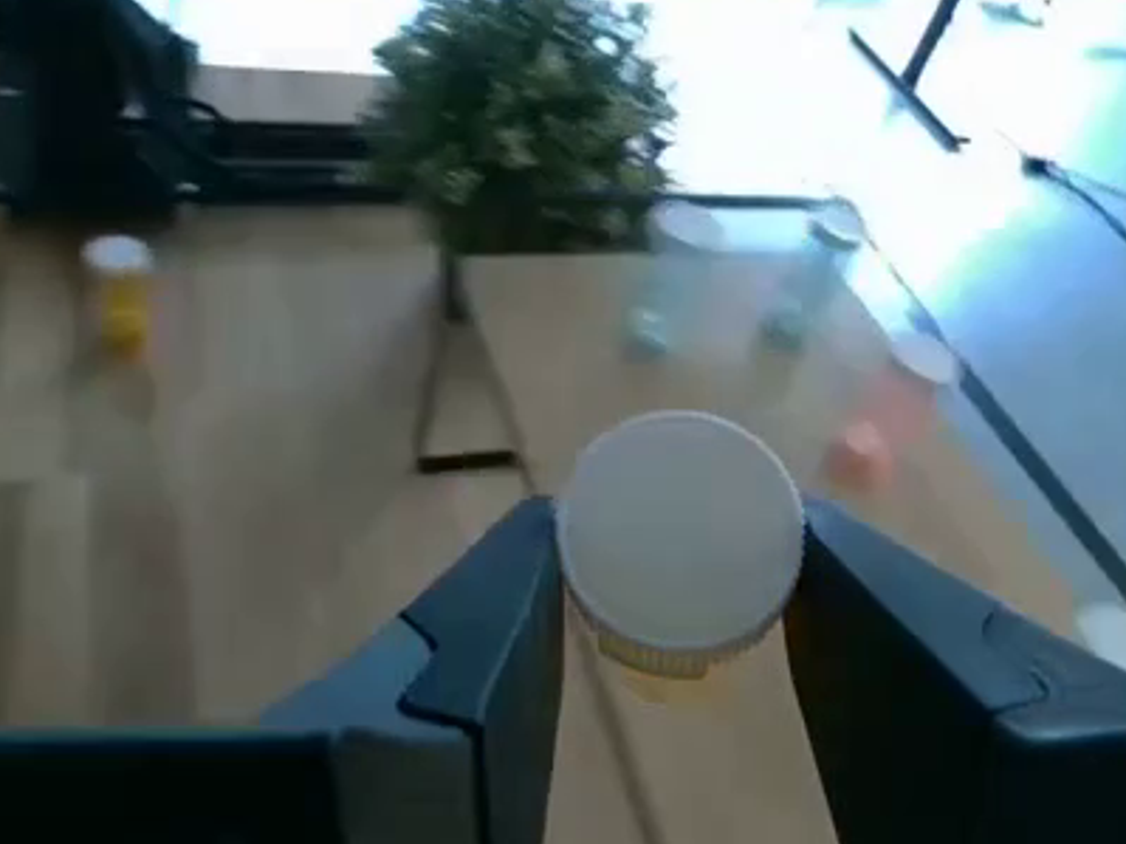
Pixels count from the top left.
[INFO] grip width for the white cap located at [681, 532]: 1.0 inches
